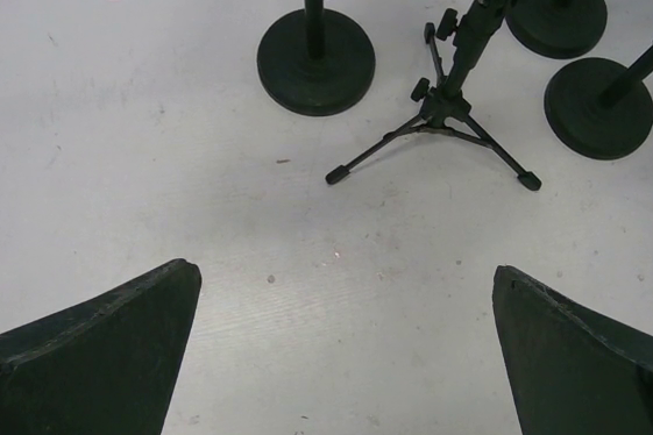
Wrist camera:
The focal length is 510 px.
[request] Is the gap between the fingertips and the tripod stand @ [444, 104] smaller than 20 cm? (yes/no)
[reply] No.
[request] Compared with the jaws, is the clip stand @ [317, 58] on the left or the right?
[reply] left
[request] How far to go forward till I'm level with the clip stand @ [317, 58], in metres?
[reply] 0.337
